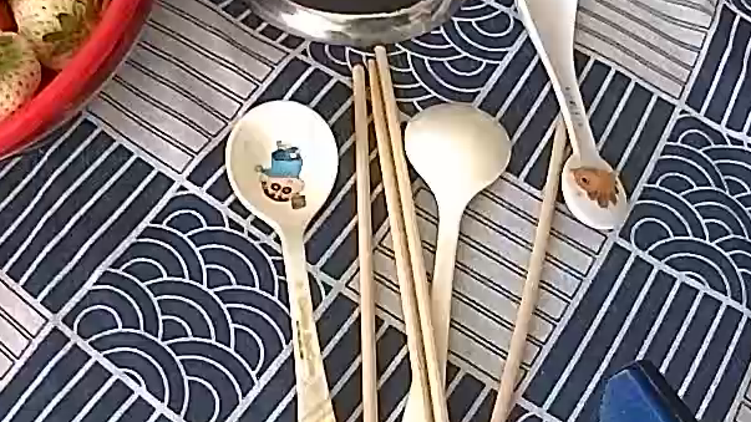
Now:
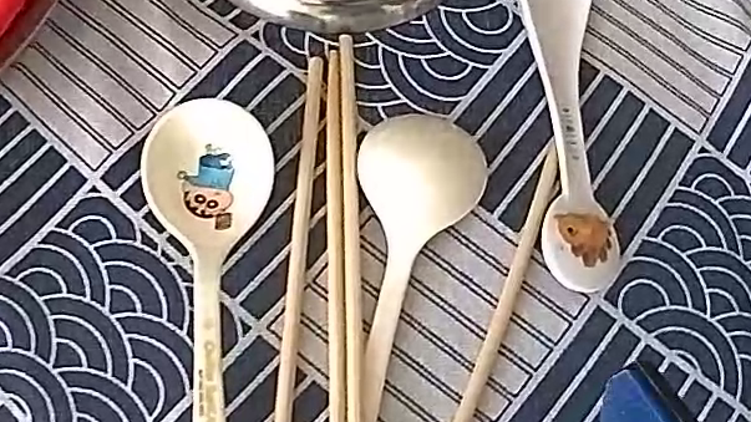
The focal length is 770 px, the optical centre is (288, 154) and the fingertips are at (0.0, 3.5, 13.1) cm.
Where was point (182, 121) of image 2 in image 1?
[255, 123]
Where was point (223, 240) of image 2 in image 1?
[301, 218]
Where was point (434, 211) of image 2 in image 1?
[472, 177]
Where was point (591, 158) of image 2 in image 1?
[593, 126]
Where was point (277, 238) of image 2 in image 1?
[345, 212]
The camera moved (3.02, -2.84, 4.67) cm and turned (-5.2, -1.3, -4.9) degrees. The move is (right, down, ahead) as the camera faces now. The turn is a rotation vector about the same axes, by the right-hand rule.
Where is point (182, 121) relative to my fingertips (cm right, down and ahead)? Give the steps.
Same point in image 1: (255, 123)
Lens distortion: small
With the camera's turn undone = (255, 123) rotated by (5.2, 1.3, 4.9) degrees = (278, 51)
Disparity in x = 278 - 182 = 96 px
Pixels from centre = 278 - 288 = -10 px
Depth = (focal length * move right - pixels from centre * move ahead) / disparity = (770 * 3.02 - (-10) * 4.67) / 96 = (2325.4 - (-46.7)) / 96 = 2372.1 / 96 = 24.7 cm
Right of the camera = (x - centre x) * depth / focal length = (182 - 288) * 24.7 / 770 = -3.4 cm
Down from the camera = (y - centre y) * depth / focal length = (121 - 154) * 24.7 / 770 = -1.1 cm
Offset = (right, down, depth) - fingertips = (-3.4, -1.1, 24.7) - (0.0, 3.5, 13.1) = (-3.4, -4.6, 11.6) cm
Between the fingers? no
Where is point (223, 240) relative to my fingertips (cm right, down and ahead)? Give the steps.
Same point in image 1: (301, 218)
Lens distortion: small
With the camera's turn undone = (301, 218) rotated by (5.2, 1.3, 4.9) degrees = (316, 150)
Disparity in x = 316 - 223 = 93 px
Pixels from centre = 316 - 288 = 28 px
Depth = (focal length * move right - pixels from centre * move ahead) / disparity = (770 * 3.02 - 28 * 4.67) / 93 = (2325.4 - 130.76) / 93 = 2194.64 / 93 = 23.6 cm
Right of the camera = (x - centre x) * depth / focal length = (223 - 288) * 23.6 / 770 = -2.0 cm
Down from the camera = (y - centre y) * depth / focal length = (240 - 154) * 23.6 / 770 = 2.6 cm
Offset = (right, down, depth) - fingertips = (-2.0, 2.6, 23.6) - (0.0, 3.5, 13.1) = (-2.0, -0.9, 10.5) cm
Between the fingers? no
